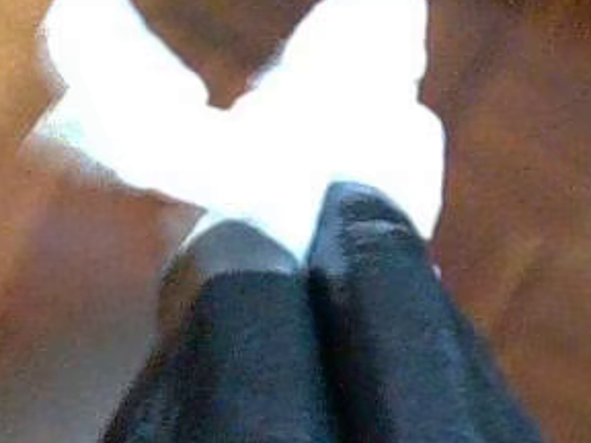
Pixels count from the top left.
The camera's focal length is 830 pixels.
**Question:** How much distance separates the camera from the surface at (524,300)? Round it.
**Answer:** about 70 cm

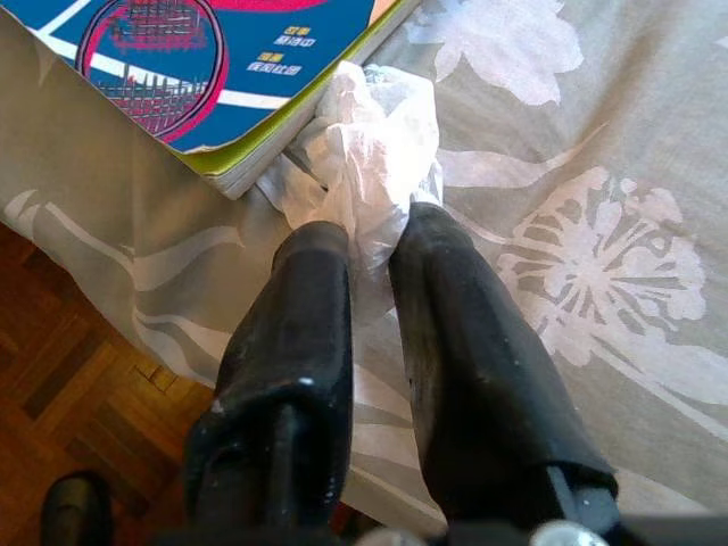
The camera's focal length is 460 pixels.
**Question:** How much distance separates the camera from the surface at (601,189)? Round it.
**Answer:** about 13 cm

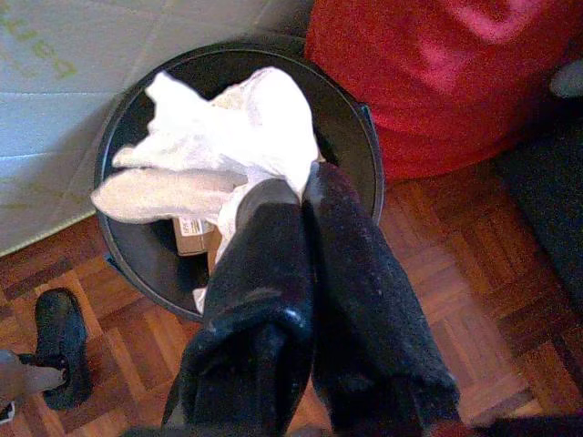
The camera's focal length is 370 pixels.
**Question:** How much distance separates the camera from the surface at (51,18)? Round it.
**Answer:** about 26 cm

